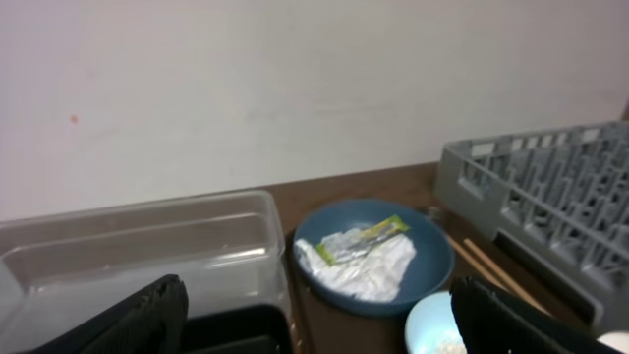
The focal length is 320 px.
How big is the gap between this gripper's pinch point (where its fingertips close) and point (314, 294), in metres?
0.32

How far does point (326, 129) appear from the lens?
631mm

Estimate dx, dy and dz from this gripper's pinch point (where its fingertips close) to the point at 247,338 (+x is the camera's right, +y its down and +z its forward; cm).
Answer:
(-7.5, 14.1, 24.9)

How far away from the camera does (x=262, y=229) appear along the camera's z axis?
1.403 feet

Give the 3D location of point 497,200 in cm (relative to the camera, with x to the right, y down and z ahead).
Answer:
(26.1, 3.3, 45.9)

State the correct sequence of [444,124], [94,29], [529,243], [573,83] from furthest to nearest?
1. [573,83]
2. [444,124]
3. [94,29]
4. [529,243]

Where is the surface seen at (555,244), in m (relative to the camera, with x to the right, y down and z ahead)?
(0.293, 0.082, 0.388)

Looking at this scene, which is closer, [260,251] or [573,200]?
[260,251]

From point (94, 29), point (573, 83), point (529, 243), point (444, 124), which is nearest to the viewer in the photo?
point (529, 243)

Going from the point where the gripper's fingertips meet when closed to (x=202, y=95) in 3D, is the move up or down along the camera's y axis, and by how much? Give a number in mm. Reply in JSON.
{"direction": "up", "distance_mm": 172}

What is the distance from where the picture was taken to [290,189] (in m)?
0.63

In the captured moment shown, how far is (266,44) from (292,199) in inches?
10.81

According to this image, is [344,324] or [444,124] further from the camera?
[444,124]

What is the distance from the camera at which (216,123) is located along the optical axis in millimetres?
566

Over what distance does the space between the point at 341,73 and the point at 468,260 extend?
1.244ft

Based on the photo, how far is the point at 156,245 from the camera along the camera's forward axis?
0.42 metres

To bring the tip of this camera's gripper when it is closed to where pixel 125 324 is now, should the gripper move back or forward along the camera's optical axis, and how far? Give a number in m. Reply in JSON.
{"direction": "back", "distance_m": 0.026}

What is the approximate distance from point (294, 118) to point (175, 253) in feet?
1.02

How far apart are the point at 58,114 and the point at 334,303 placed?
503 mm

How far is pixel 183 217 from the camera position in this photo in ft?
1.33

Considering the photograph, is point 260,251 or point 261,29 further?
point 261,29

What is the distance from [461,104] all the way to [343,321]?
543mm

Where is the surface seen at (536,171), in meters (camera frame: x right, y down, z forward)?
(0.438, -0.012, 0.634)

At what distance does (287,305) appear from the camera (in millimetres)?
381

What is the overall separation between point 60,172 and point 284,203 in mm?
378

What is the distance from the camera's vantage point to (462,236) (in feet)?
1.61

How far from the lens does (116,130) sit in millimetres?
525
